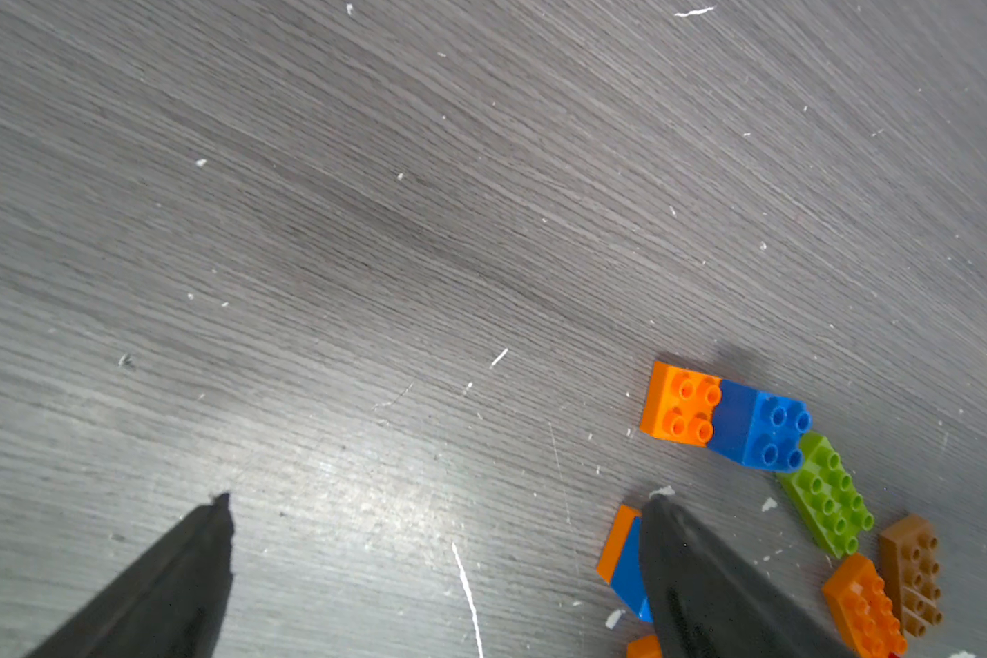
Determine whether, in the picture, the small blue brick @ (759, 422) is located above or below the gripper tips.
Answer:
In the picture, the small blue brick @ (759, 422) is above the gripper tips.
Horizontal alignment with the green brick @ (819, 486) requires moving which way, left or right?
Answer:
The answer is right.
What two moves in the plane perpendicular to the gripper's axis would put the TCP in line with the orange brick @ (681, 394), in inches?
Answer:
You'd move 5 inches to the right and 2 inches down.
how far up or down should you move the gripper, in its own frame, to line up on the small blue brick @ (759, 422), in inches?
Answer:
Move the gripper 2 inches down.
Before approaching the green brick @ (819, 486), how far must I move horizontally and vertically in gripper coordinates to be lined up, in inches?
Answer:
Aligning the claw with the green brick @ (819, 486) in the gripper frame takes 8 inches to the right and 5 inches down.
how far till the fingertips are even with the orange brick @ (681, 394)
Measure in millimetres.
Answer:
Around 100 millimetres forward.
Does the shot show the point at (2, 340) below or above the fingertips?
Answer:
In the shot, the point at (2, 340) is above the fingertips.
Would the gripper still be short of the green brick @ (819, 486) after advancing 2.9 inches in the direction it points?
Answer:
Yes.
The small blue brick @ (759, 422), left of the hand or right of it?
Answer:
Going by the photo, right.
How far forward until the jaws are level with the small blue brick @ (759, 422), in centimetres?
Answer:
Approximately 9 centimetres.
